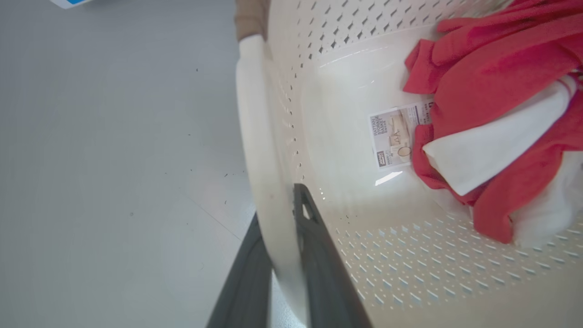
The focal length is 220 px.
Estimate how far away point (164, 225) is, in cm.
26.0
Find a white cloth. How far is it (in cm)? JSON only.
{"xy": [470, 154], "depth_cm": 16.7}
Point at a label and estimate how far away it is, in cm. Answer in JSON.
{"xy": [393, 123], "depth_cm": 22.1}
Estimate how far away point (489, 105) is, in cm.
15.4
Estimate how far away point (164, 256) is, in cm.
26.3
